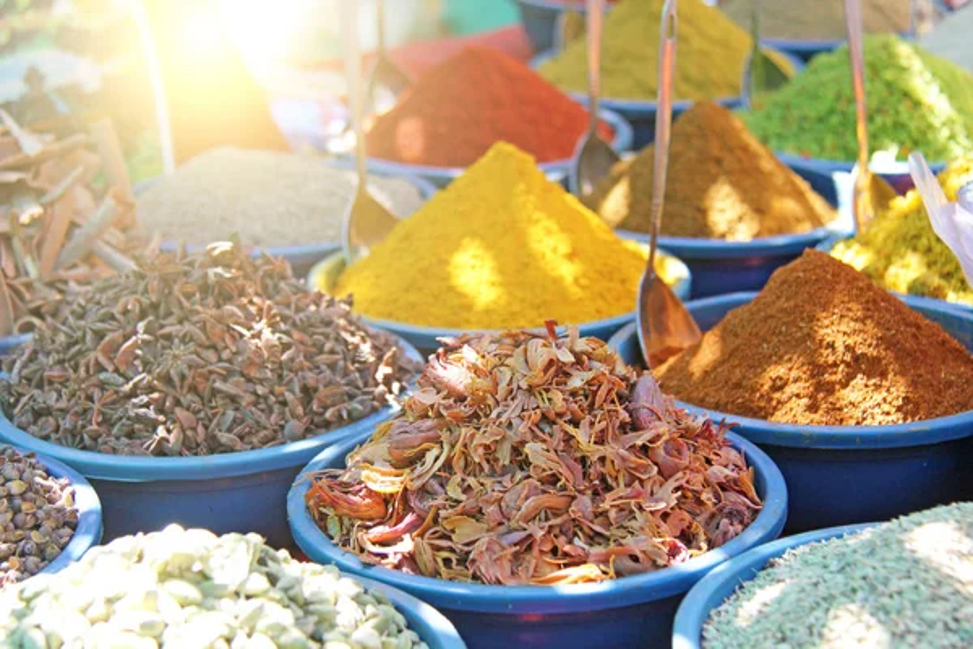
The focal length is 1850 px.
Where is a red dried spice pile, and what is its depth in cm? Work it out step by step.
Position in the image: (535, 469)
Edges: (315, 476), (746, 466)
Size in the image = sqrt((746 - 315)**2 + (476 - 466)**2) = 431 px
Physical size ~ 34.9 cm
Distance from the camera = focal length * physical size / size in the image = 1850 * 34.9 / 431 = 149.8 cm
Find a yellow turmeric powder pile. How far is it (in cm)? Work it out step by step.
Position in the image: (497, 257)
Edges: (341, 276), (665, 270)
Size in the image = sqrt((665 - 341)**2 + (276 - 270)**2) = 324 px
Physical size ~ 33.3 cm
Distance from the camera = focal length * physical size / size in the image = 1850 * 33.3 / 324 = 190.1 cm
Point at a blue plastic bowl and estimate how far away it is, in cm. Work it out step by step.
Position in the image: (432, 336)
Edges: (308, 284), (688, 297)
Size in the image = sqrt((688 - 308)**2 + (297 - 284)**2) = 380 px
Physical size ~ 37.6 cm
Distance from the camera = focal length * physical size / size in the image = 1850 * 37.6 / 380 = 183.1 cm
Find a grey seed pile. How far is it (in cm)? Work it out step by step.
Position in the image: (260, 200)
Edges: (137, 200), (419, 193)
Size in the image = sqrt((419 - 137)**2 + (200 - 193)**2) = 282 px
Physical size ~ 33.9 cm
Distance from the camera = focal length * physical size / size in the image = 1850 * 33.9 / 282 = 222.4 cm
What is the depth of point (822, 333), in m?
1.63
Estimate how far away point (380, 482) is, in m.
1.51
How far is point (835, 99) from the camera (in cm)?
233.6
